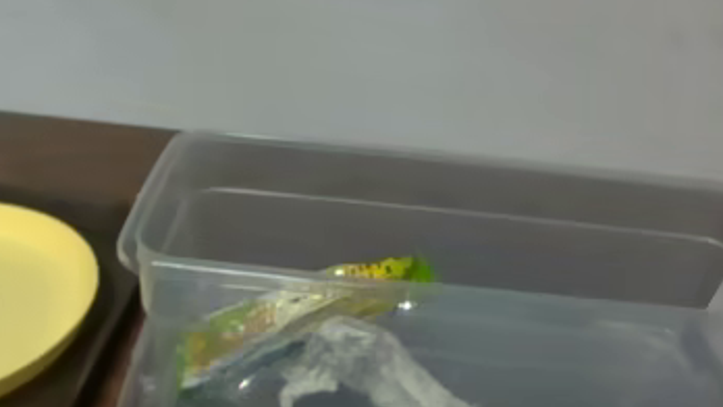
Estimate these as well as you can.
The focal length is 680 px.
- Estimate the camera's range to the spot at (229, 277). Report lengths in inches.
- The camera is 10.1 in from the spot at (229, 277).
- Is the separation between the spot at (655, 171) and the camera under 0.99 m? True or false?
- true
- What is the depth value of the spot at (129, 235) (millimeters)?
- About 262 mm from the camera.
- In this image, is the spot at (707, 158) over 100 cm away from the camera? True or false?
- false
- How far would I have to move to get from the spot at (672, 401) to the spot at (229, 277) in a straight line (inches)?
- I get 7.9 in.
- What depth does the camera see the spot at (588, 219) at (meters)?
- About 0.381 m from the camera.
